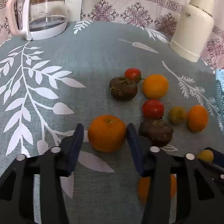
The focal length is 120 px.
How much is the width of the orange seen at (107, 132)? About 4 centimetres, judging by the image.
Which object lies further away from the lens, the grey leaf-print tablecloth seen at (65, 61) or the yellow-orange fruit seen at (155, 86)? The more distant is the grey leaf-print tablecloth.
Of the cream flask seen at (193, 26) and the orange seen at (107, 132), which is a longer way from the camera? The cream flask is deeper.
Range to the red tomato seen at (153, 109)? Its depth is about 14 centimetres.
